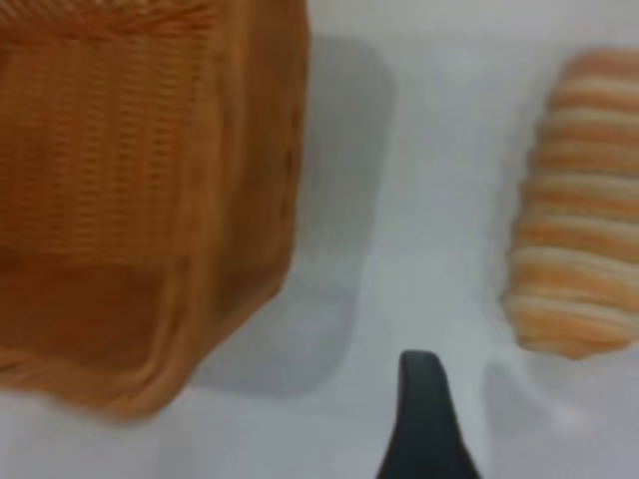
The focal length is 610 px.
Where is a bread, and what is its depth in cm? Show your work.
Pixel: (571, 299)
Opposite edges: (571, 63), (571, 357)
Size in pixels = 357 − 63 = 294 px
True size ≈ 12.8 cm
Depth = focal length × true size ÷ size in pixels = 610 × 12.8 ÷ 294 = 26.6 cm
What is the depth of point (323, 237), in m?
0.327
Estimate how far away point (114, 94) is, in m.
0.366
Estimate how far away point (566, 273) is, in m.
0.247
